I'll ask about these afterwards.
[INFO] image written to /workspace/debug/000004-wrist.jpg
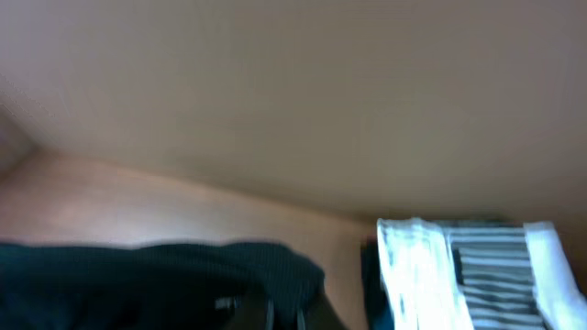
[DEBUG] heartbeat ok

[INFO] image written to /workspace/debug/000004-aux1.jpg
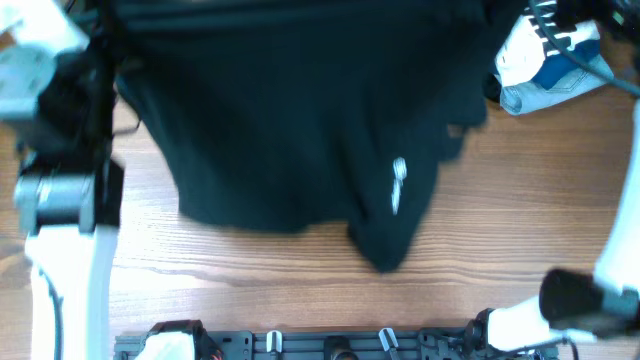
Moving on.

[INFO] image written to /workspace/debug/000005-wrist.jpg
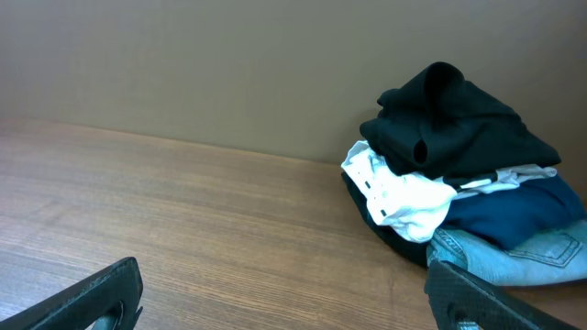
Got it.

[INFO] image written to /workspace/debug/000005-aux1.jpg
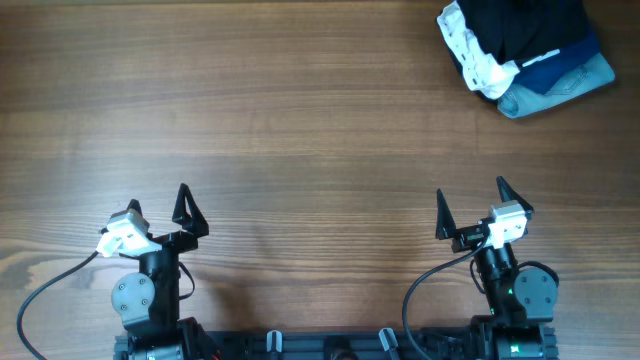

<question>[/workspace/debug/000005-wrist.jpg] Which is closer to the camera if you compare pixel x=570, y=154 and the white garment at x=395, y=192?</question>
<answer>The white garment at x=395, y=192</answer>
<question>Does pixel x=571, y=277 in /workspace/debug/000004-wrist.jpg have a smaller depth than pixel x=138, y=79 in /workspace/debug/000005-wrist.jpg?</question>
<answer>Yep</answer>
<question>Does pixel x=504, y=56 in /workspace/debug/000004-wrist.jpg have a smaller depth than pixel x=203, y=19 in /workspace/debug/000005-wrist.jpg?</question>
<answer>Yep</answer>
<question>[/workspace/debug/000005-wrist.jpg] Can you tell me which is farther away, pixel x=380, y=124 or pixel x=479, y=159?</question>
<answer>Pixel x=380, y=124</answer>
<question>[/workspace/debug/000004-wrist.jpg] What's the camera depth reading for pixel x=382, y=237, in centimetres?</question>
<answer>45.1 cm</answer>
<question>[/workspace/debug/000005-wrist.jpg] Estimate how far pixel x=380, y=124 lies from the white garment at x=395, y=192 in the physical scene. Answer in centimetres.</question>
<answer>11.5 cm</answer>
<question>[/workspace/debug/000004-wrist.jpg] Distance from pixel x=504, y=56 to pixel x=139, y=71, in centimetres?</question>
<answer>49.4 cm</answer>
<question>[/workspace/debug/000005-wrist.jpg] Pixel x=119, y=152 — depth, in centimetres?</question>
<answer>59.5 cm</answer>
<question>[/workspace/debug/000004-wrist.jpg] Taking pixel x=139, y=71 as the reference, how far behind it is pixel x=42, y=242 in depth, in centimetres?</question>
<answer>18.3 cm</answer>
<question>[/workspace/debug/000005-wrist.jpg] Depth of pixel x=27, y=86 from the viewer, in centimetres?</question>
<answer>69.1 cm</answer>
